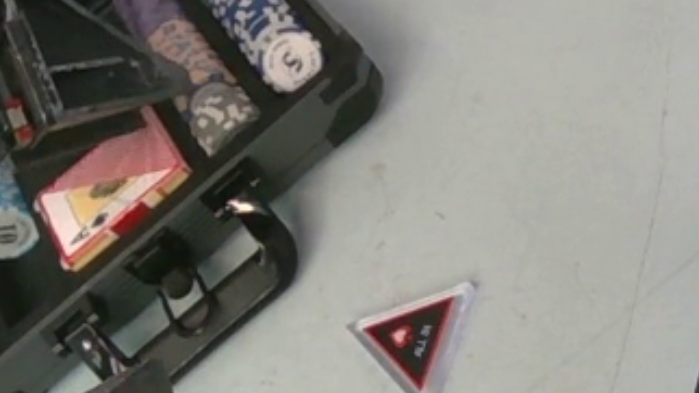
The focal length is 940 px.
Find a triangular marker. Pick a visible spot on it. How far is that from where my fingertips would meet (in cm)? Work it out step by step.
Where the fingertips would meet: at (427, 385), depth ≈ 14.9 cm
Triangular marker: at (407, 333), depth ≈ 49.4 cm
Forward = object depth − fingertip depth = 49.4 − 14.9 = 34.5 cm
Right of the fingertips ≈ -1.4 cm
Down from the fingertips ≈ 1.2 cm
Distance = √(forward² + right² + down²) = √(34.5² + (-1.4)² + 1.2²) = 34.5 cm
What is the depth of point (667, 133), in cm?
48.7
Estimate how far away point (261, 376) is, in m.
0.522
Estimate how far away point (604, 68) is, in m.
0.521
